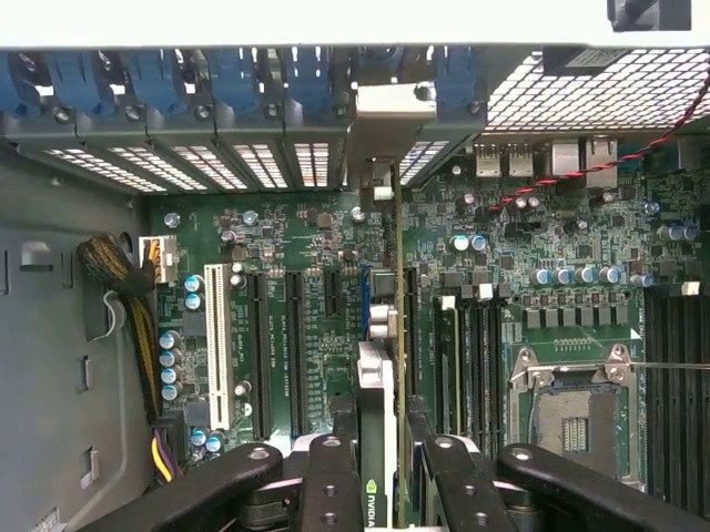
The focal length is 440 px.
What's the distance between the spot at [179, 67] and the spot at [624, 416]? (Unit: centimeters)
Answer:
28.1
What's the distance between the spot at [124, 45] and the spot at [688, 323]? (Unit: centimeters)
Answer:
29.9
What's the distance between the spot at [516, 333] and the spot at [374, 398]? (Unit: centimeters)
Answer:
14.2
